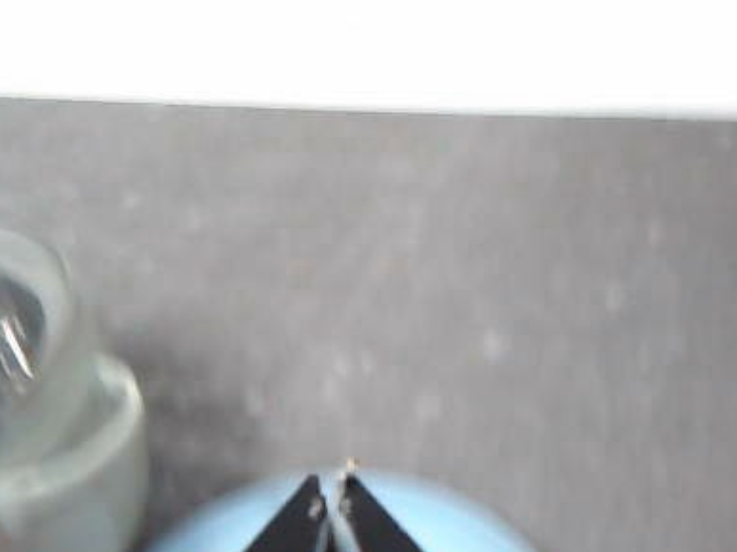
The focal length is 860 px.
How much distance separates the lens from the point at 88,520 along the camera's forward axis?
33.2 cm

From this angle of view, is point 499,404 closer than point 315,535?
No

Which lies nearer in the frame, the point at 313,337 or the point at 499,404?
the point at 499,404

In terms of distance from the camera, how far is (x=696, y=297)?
528 millimetres

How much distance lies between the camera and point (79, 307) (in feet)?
1.178

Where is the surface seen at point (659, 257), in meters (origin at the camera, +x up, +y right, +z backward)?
(0.011, 0.187, -0.566)

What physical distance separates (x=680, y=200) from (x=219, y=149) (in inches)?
15.48

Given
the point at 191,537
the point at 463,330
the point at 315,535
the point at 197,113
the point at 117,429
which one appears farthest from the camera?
the point at 197,113

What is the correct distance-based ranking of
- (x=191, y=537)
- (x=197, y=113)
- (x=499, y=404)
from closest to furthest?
(x=191, y=537) → (x=499, y=404) → (x=197, y=113)

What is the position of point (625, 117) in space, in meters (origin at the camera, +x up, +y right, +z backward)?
(0.132, 0.214, -0.741)

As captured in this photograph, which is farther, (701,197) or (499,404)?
(701,197)

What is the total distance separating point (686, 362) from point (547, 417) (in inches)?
3.46

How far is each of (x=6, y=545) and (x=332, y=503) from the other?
0.752 feet

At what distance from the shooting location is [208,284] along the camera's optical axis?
59.9 cm

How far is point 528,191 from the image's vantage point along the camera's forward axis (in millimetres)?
655

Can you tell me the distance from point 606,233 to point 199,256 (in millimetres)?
290

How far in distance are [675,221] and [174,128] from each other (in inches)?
18.53

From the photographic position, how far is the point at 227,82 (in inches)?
34.60

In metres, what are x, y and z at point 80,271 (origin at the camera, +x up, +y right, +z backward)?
(0.004, -0.214, -0.632)

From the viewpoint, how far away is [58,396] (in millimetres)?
323

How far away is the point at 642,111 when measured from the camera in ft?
2.452

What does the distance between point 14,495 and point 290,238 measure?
36.8 centimetres

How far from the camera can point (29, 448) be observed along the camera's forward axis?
30.7 cm
